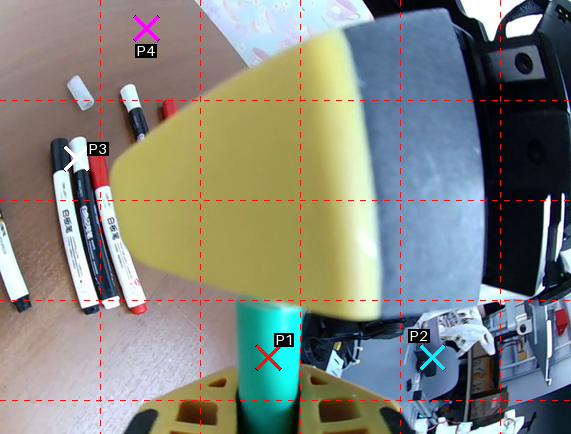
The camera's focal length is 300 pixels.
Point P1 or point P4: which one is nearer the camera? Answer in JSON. {"estimate": "point P1"}
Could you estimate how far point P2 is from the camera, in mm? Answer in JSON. {"estimate_mm": 692}
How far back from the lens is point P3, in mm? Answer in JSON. {"estimate_mm": 203}
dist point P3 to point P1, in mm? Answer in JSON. {"estimate_mm": 231}
